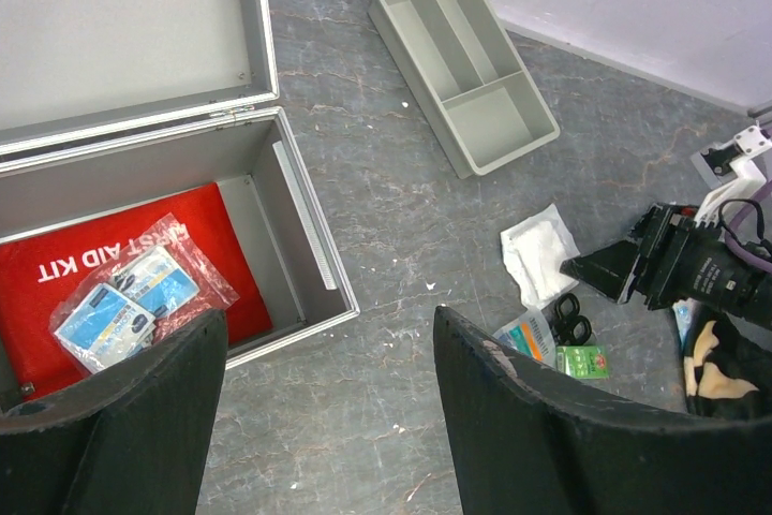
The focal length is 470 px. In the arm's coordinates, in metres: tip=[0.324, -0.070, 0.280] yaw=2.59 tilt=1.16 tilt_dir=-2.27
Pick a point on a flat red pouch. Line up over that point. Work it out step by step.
Flat red pouch: pixel (1, 311)
Where the gripper would land: (252, 348)
Error right in the image ≈ -0.166 m
Error up in the image ≈ 0.029 m
Image right, in the arm's axes = (cos(yaw), sin(yaw)) = (cos(2.59), sin(2.59)) = (-0.852, 0.524)
Image up, in the arm's axes = (-sin(yaw), cos(yaw)) = (-0.524, -0.852)
Move = error right × image right + error up × image up = -0.166 × (-0.852, 0.524) + 0.029 × (-0.524, -0.852) = (0.126, -0.112) m
Goal = tip + move = (0.324, -0.070) + (0.126, -0.112) = (0.450, -0.182) m
Distance to move = √(0.126² + (-0.112)²) = 0.169 m
Lined up before moving (within 0.02 m)? 0.169 ≥ 0.02, so no
